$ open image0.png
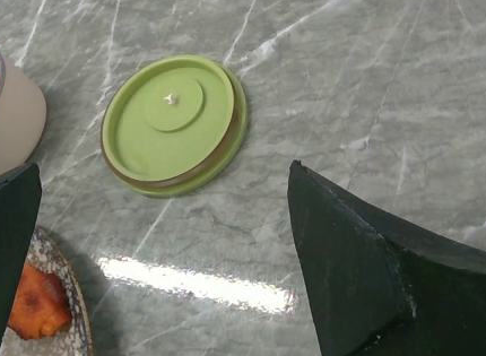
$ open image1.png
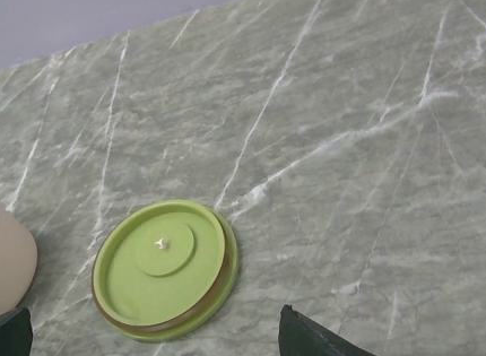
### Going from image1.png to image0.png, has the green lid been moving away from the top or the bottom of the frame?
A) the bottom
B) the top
A

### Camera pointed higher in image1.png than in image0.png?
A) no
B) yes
B

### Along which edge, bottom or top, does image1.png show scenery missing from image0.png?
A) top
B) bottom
A

